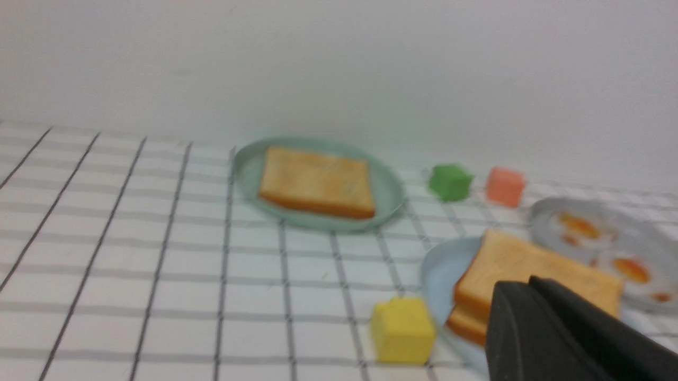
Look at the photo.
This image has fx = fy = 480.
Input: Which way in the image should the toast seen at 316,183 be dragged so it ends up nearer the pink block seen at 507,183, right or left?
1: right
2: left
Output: 1
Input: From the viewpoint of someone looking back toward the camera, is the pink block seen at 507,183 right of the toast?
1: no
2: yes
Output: 1
